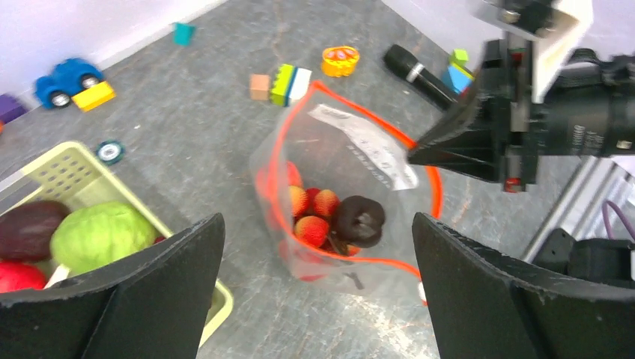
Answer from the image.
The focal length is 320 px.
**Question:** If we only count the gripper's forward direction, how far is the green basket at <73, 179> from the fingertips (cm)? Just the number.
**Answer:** 19.6

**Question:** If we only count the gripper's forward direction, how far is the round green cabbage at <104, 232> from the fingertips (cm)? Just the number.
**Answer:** 9.8

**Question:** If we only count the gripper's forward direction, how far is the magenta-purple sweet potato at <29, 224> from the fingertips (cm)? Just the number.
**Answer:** 11.7

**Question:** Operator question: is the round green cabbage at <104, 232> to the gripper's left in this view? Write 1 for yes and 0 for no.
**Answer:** 1

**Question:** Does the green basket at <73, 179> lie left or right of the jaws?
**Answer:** left

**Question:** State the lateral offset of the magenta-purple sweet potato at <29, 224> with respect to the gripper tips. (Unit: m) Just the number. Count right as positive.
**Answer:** -0.335

